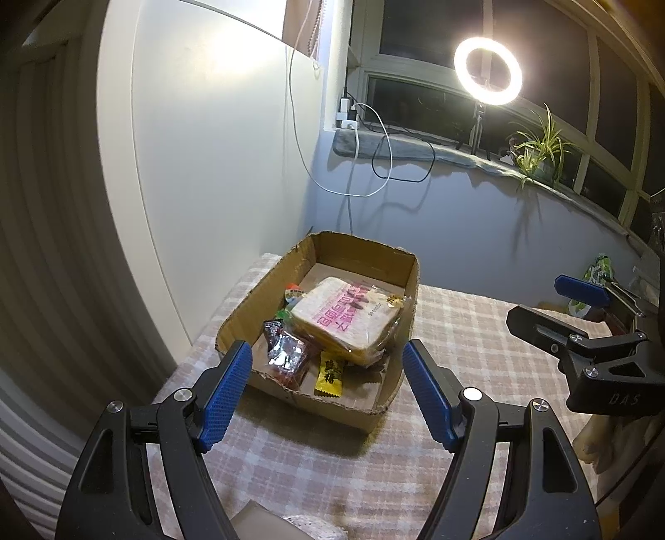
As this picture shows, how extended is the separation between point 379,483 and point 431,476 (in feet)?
0.17

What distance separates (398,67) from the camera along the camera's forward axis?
3.318 ft

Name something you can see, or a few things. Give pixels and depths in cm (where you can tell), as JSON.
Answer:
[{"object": "dark red shiny packet", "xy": [285, 351], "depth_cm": 23.6}, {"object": "yellow candy packet", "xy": [331, 374], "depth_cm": 24.9}, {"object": "ring light", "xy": [486, 71]}, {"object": "shallow cardboard box", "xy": [266, 287], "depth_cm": 29.9}, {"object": "potted plant", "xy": [536, 154]}]

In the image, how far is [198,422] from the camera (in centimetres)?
6.4

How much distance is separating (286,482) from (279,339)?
14.2cm

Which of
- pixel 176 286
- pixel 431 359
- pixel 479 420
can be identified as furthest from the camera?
pixel 176 286

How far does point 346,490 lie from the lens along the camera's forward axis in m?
0.16

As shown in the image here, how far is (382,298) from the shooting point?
268 mm

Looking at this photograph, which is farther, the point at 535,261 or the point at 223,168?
the point at 535,261

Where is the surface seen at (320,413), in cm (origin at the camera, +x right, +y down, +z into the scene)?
(-0.7, 12.0, 20.0)

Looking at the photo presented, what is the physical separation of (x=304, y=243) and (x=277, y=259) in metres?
0.08

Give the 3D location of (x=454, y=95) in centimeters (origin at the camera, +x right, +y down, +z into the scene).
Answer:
(71.2, -102.1, 104.8)

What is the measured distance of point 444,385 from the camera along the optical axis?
3.06 inches

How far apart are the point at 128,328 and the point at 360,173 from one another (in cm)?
69.8

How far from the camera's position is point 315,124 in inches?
24.17

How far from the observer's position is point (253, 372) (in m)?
0.19

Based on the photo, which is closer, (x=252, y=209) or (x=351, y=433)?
(x=351, y=433)

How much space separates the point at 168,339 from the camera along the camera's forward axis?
0.23 metres
